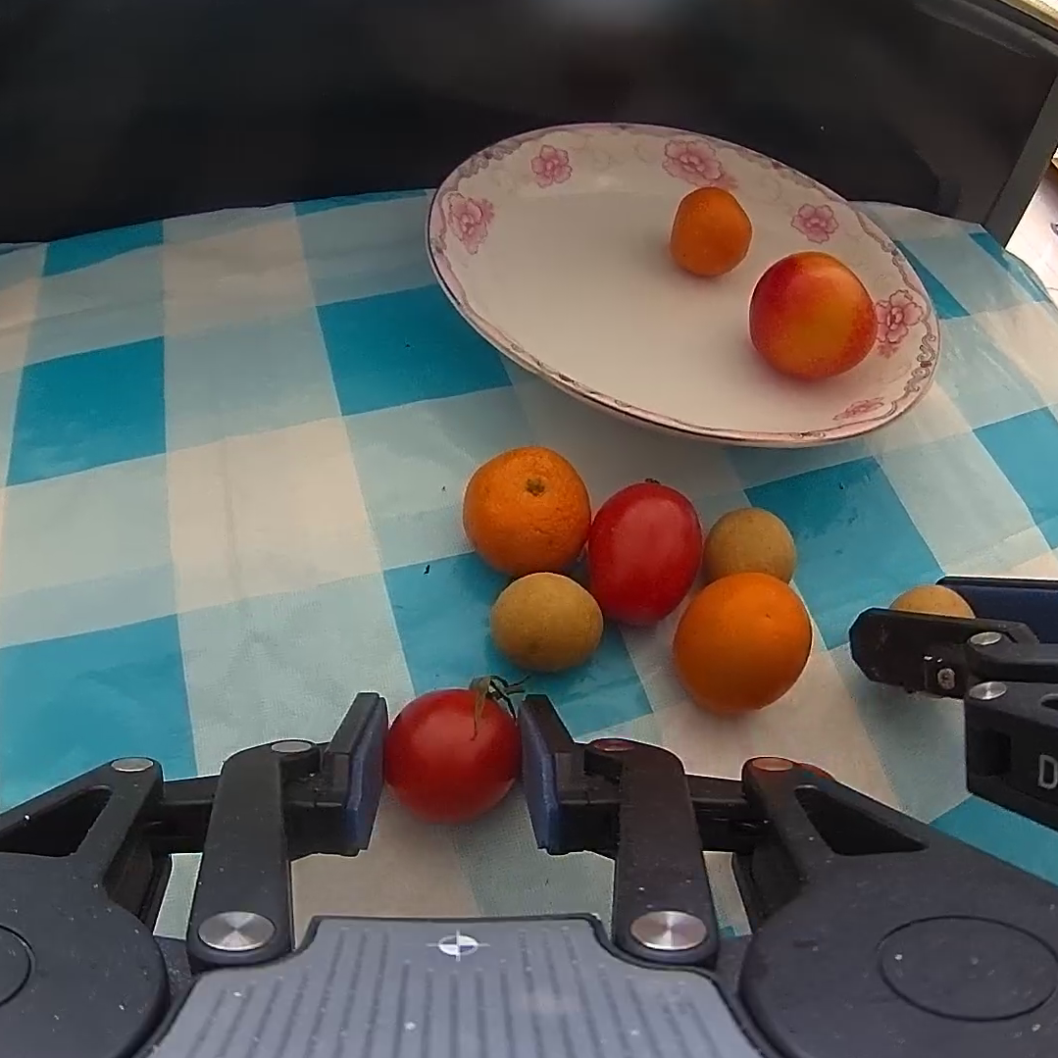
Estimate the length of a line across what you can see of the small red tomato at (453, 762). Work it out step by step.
Real size: about 2.8 cm
Opposite edges: (453, 688), (453, 823)
Size in pixels = 823 - 688 = 135 px
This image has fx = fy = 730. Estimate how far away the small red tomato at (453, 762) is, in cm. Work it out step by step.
Depth = focal length * real size / size in pixels = 730 * 2.8 / 135 = 15.1 cm
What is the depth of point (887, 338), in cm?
22.1
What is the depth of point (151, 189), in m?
0.26
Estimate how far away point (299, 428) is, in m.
0.22
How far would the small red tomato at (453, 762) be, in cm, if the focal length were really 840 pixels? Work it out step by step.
Depth = focal length * real size / size in pixels = 840 * 2.8 / 135 = 17.4 cm
